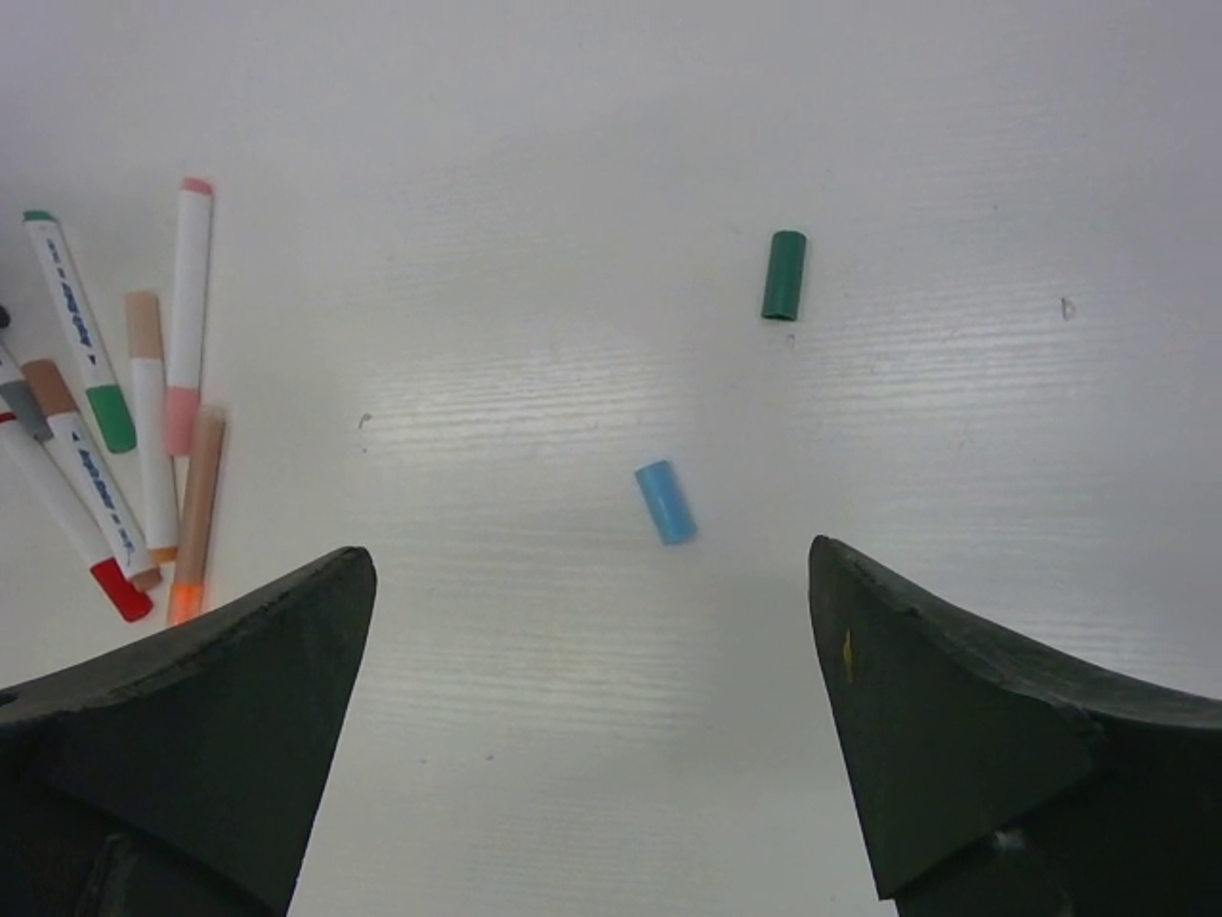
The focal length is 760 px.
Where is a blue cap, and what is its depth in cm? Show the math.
Position in the image: (659, 486)
Edges: (651, 464), (681, 540)
Apparent size = sqrt((681 - 651)**2 + (540 - 464)**2) = 82 px
Actual size ~ 3.1 cm
Distance = focal length * actual size / apparent size = 760 * 3.1 / 82 = 28.7 cm
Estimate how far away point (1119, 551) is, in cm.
25.1
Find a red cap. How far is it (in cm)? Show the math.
Position in the image: (128, 600)
Edges: (102, 562), (142, 615)
Apparent size = sqrt((142 - 102)**2 + (615 - 562)**2) = 66 px
Actual size ~ 3.1 cm
Distance = focal length * actual size / apparent size = 760 * 3.1 / 66 = 35.7 cm
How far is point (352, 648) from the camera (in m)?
0.138
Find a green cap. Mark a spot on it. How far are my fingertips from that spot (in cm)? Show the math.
Where the fingertips would meet: at (587, 561), depth ~ 14.9 cm
Green cap: at (107, 402), depth ~ 34.2 cm
Forward = object depth - fingertip depth = 34.2 - 14.9 = 19.3 cm
Right of the fingertips ~ -22.7 cm
Down from the fingertips ~ -4.7 cm
Straight-line distance = sqrt(forward**2 + right**2 + down**2) = sqrt(19.3**2 + (-22.7)**2 + (-4.7)**2) = 30.2 cm
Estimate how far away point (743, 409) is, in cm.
28.0
